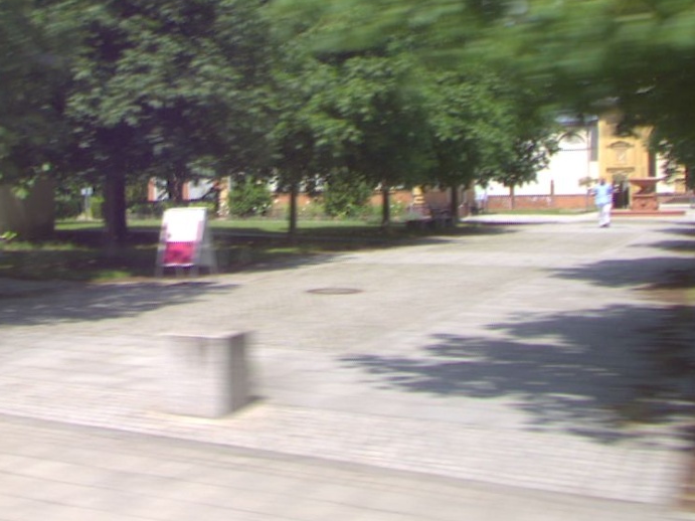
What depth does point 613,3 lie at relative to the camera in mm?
4838

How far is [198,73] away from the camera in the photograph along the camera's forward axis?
63.1 ft

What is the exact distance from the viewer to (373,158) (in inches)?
1050

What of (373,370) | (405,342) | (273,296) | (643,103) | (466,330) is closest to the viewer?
(643,103)

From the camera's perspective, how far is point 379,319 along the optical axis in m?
11.0

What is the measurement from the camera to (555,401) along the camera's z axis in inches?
276

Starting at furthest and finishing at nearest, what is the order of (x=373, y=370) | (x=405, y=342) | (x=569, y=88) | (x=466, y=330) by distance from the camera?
(x=466, y=330) → (x=405, y=342) → (x=373, y=370) → (x=569, y=88)

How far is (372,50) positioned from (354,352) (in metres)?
3.54

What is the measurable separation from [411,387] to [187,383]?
5.84 ft

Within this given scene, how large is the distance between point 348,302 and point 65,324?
3653 mm

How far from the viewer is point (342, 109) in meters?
23.6

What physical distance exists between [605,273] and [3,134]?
33.5 ft

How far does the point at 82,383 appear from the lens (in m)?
7.25

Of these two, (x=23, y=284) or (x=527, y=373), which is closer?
(x=527, y=373)

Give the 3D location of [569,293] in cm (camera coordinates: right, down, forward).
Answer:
(284, 40, 1399)

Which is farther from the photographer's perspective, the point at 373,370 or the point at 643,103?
the point at 373,370

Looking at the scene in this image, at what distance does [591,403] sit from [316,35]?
2.93 meters

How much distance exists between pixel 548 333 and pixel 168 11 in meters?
9.33

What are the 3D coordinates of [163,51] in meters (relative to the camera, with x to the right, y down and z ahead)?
(-2.99, -3.27, 15.75)

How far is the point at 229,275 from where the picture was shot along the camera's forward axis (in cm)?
1750

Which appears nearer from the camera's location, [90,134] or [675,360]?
[675,360]

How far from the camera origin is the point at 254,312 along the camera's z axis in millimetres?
11477

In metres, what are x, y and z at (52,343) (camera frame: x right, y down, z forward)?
(-2.80, 0.77, 9.14)
